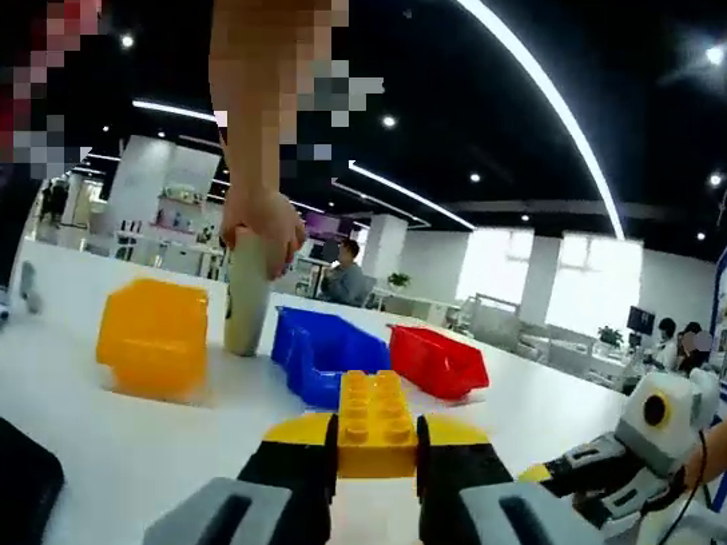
the red bin at x=439, y=359 camera range (feet) = 1.3
distance between the spot at pixel x=567, y=273 and the yellow block at x=374, y=406 (feet) = 16.9
the yellow block at x=374, y=406 observed depth (feet) = 0.4
depth at the spot at pixel x=567, y=273 (feet) = 12.9
